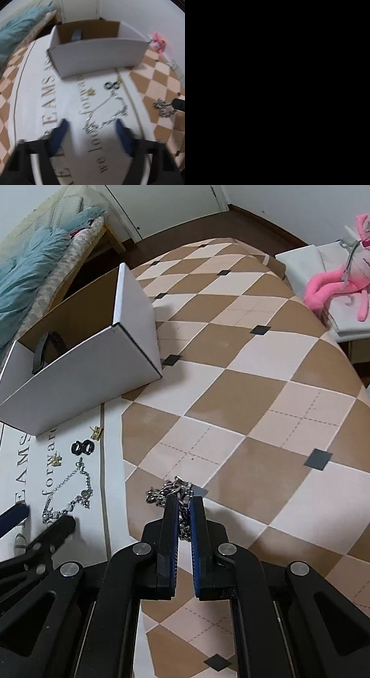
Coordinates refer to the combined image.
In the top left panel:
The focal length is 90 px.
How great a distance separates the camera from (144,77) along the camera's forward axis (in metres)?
0.166

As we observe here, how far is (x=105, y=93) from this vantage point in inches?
5.71

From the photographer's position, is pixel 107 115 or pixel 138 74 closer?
pixel 107 115

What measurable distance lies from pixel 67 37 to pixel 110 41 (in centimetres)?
13.7

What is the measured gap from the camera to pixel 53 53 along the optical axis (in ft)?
0.346

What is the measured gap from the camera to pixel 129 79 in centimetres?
16.1

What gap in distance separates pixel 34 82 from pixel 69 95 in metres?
0.089

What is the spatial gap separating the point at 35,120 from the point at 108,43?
17.1 cm

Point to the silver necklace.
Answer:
(107, 112)

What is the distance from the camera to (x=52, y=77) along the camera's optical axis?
6.38 inches

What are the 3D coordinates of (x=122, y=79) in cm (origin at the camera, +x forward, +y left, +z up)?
(16.1, -5.7, 2.6)

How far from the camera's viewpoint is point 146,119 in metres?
0.123

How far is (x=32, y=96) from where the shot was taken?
14.1 centimetres

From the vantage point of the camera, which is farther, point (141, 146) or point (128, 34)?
point (128, 34)

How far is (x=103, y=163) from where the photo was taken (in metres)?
0.093

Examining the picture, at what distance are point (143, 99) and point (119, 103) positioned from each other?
0.050 meters

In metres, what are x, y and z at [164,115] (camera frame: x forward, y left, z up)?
(0.122, -0.142, -0.042)

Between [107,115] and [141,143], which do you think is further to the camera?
[107,115]

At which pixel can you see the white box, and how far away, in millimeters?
(97, 56), 136 millimeters
